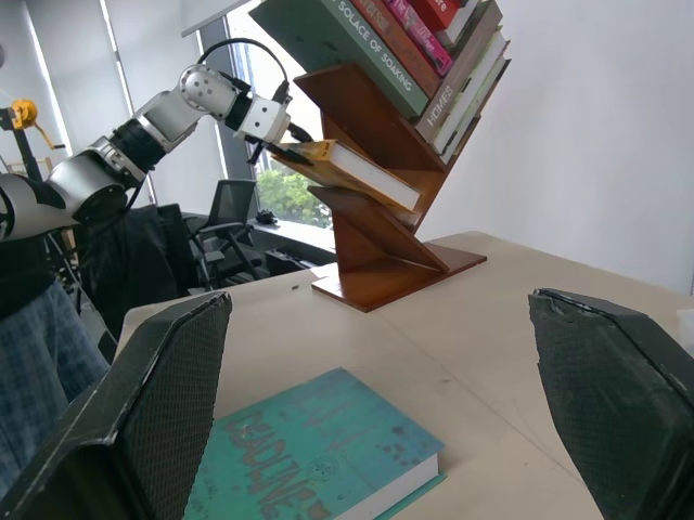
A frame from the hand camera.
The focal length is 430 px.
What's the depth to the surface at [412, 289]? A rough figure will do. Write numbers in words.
Six hundred fifty-seven millimetres.
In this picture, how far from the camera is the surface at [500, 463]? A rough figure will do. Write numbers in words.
Three hundred thirty-four millimetres.
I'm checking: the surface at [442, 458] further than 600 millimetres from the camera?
No.
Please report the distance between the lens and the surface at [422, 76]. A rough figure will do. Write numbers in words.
Five hundred seventy-four millimetres.
